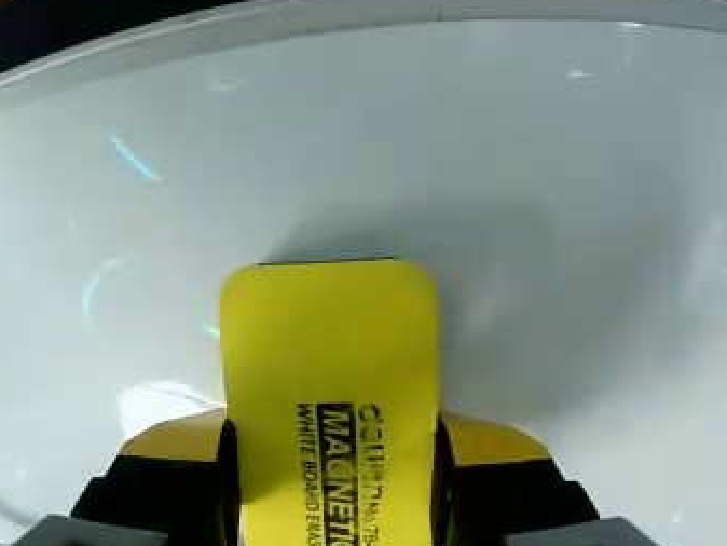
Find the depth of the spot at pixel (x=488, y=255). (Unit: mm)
About 125mm.
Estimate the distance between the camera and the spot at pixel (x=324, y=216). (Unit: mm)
About 125mm.
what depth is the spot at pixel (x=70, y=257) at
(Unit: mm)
About 126mm.
